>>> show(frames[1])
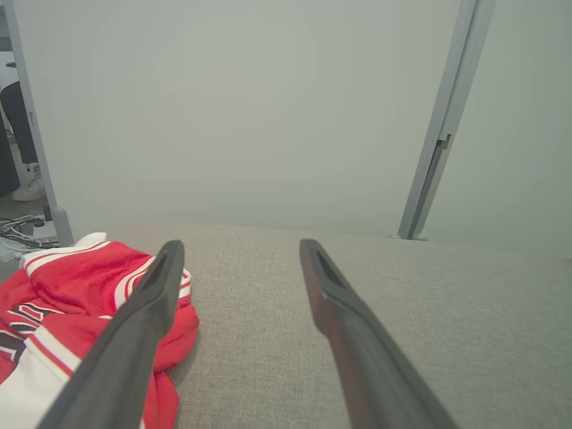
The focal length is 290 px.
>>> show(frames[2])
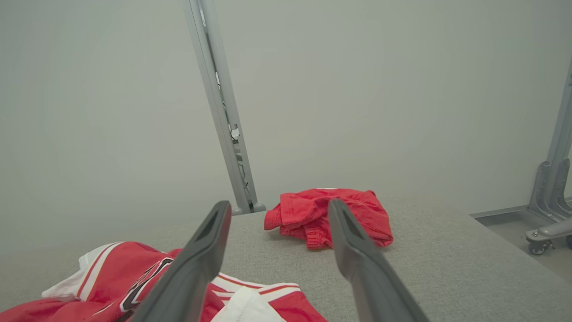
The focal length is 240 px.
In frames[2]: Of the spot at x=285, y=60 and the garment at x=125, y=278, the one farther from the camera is the spot at x=285, y=60.
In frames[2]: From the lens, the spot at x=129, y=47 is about 0.629 m away.
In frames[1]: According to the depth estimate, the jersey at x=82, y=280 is 0.250 m from the camera.
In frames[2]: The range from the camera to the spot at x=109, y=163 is 0.695 m.
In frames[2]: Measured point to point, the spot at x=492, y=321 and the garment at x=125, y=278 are 0.352 m apart.
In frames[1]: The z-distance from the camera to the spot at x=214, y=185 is 0.741 m.
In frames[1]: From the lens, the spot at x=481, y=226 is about 0.819 m away.
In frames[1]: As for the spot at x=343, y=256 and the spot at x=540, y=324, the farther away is the spot at x=343, y=256.
